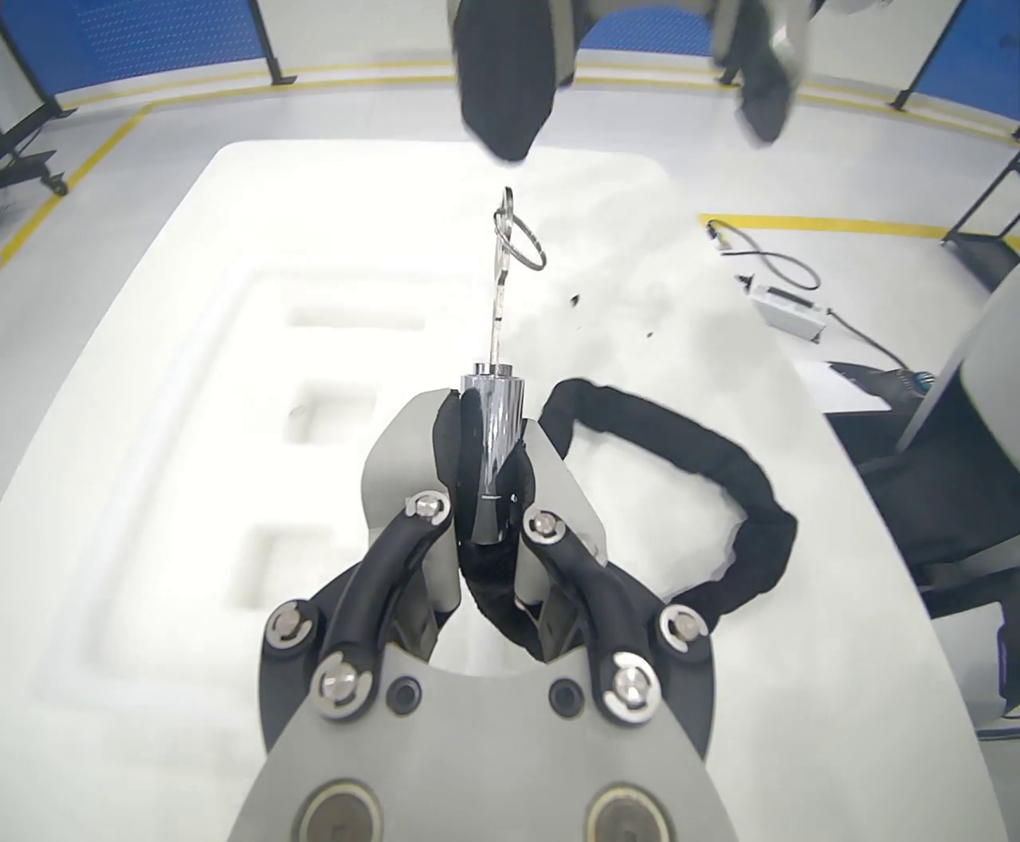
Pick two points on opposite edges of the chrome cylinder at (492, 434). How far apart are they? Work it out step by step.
Physical size ≈ 5.2 cm
Endpoints: (492, 365), (492, 543)
Size in the image = 543 - 365 = 178 px
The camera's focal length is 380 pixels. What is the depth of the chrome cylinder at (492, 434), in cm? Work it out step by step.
Distance = focal length · physical size / size in the image = 380 · 5.2 / 178 = 11.1 cm
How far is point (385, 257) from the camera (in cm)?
36.6
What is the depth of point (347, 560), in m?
0.19
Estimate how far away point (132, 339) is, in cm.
29.1
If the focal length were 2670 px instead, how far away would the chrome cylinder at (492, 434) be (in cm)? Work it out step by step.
Distance = focal length · physical size / size in the image = 2670 · 5.2 / 178 = 78.0 cm
